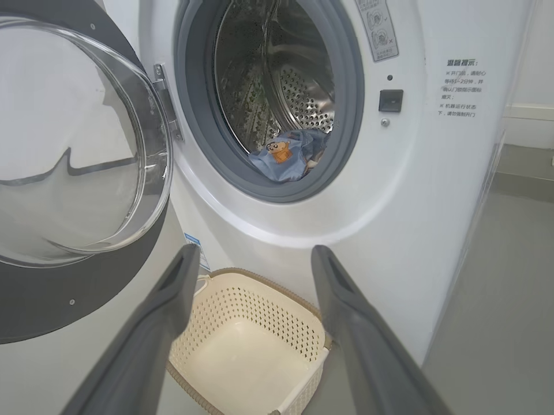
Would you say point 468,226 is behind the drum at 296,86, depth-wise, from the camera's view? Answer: no
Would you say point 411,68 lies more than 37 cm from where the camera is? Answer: no
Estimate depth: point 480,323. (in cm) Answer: 59.9 cm
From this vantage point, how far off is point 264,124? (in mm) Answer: 794 mm
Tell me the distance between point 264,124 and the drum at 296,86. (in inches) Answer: 5.0 in
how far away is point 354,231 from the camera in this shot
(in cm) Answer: 40.1 cm
